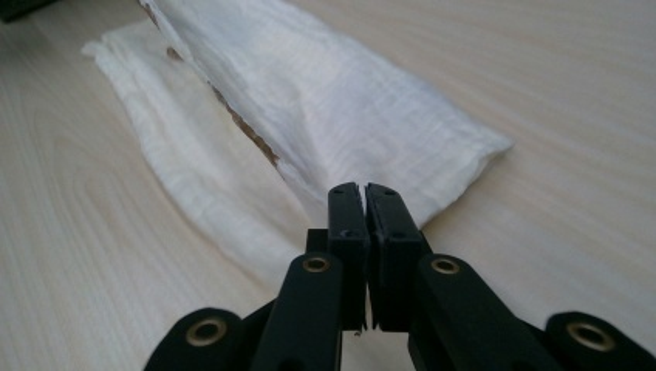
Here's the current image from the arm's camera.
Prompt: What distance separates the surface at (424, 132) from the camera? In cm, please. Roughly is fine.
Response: 18

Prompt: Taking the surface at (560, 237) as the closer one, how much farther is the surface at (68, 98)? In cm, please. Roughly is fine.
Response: 10

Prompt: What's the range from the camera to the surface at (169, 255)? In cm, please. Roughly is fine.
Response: 17

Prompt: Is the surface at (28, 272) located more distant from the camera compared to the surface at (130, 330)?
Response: yes

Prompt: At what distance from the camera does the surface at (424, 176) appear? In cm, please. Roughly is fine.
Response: 17

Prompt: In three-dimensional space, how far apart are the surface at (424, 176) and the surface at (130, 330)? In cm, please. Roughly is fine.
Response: 15

